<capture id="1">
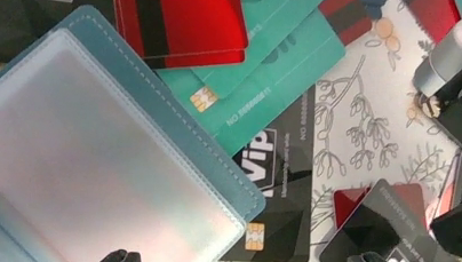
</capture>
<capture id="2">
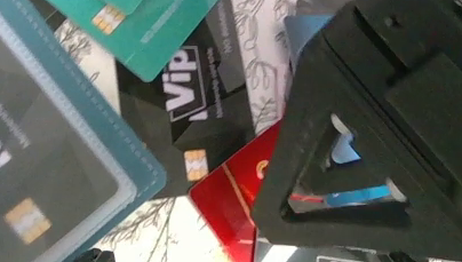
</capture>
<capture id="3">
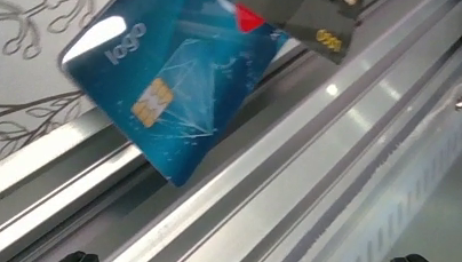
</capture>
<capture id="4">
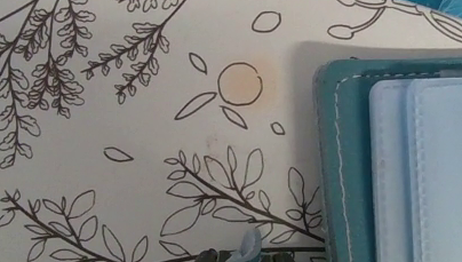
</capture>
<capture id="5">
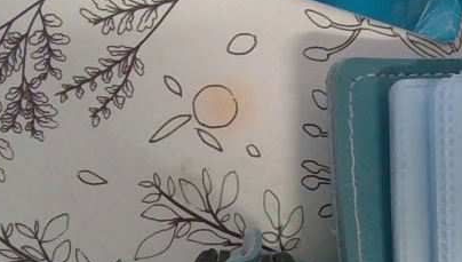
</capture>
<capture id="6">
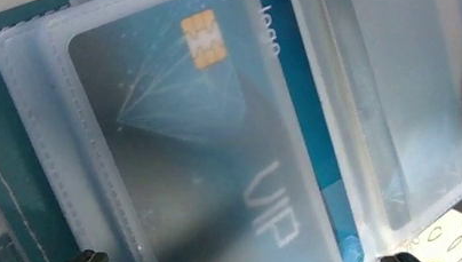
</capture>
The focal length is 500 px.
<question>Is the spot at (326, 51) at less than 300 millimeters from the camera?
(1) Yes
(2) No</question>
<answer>(1) Yes</answer>
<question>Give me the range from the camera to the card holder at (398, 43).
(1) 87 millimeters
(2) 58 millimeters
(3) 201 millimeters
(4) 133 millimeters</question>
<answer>(4) 133 millimeters</answer>
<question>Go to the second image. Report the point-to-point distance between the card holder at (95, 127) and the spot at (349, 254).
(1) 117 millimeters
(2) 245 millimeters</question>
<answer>(1) 117 millimeters</answer>
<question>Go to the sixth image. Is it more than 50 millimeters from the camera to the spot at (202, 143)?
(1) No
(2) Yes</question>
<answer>(2) Yes</answer>
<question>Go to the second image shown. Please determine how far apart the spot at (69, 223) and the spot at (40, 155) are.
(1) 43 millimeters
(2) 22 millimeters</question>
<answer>(2) 22 millimeters</answer>
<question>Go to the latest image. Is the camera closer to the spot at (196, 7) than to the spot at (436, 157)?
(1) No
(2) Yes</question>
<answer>(2) Yes</answer>
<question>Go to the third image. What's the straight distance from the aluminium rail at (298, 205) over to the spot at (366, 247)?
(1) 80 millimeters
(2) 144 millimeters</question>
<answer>(1) 80 millimeters</answer>
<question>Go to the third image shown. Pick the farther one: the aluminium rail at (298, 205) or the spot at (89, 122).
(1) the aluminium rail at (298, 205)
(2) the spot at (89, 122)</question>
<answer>(1) the aluminium rail at (298, 205)</answer>
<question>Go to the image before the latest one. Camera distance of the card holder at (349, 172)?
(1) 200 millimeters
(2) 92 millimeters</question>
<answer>(2) 92 millimeters</answer>
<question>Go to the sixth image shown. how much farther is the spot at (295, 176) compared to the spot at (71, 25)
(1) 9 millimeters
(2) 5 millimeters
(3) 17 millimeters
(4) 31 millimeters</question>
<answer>(4) 31 millimeters</answer>
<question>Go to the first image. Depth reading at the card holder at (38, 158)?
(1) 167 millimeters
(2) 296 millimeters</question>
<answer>(1) 167 millimeters</answer>
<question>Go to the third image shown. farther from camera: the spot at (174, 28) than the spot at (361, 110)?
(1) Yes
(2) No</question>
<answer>(2) No</answer>
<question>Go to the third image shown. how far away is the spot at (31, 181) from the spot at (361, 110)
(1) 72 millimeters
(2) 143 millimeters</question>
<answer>(2) 143 millimeters</answer>
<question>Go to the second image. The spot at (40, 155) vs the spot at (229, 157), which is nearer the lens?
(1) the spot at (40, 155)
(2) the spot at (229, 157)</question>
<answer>(1) the spot at (40, 155)</answer>
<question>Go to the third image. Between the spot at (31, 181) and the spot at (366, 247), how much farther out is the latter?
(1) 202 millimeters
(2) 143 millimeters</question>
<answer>(2) 143 millimeters</answer>
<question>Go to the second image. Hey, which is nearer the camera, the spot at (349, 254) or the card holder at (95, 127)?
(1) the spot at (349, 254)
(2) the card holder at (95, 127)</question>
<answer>(2) the card holder at (95, 127)</answer>
